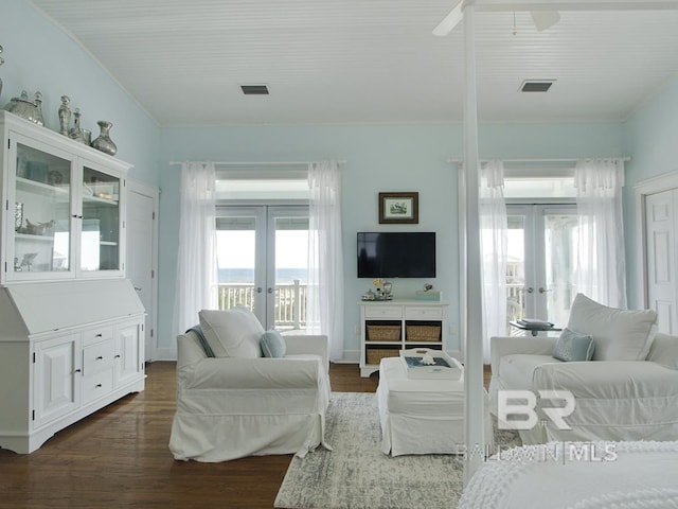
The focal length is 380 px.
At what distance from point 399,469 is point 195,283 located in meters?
3.29

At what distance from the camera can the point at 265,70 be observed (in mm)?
3707

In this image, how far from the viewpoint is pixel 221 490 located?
6.43ft

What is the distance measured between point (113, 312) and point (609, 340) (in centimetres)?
370

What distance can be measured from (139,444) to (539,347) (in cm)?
293

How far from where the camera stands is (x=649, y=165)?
4.16 m

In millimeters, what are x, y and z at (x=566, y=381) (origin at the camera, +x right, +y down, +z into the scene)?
(1269, 707, 2148)

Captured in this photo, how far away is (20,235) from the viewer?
8.28 ft

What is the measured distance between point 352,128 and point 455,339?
2.85 m

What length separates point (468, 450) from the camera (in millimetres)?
1382

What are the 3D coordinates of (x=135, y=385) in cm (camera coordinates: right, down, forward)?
(-184, 118, 347)

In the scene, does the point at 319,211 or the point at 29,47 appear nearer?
the point at 29,47

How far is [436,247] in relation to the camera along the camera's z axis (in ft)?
15.3

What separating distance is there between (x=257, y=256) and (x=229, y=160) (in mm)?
1230

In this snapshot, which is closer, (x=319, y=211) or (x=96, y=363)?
(x=96, y=363)

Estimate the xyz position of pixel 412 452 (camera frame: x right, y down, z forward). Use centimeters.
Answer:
(43, 116, 226)

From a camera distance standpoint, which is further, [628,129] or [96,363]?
[628,129]

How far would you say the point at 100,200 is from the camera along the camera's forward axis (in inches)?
130

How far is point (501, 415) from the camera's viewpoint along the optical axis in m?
2.69

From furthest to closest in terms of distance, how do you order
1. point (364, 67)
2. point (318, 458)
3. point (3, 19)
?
point (364, 67), point (3, 19), point (318, 458)

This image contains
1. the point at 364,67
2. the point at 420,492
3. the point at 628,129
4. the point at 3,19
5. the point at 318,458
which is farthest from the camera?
the point at 628,129

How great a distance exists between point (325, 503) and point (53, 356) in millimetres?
2026

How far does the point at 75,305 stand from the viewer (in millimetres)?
2826
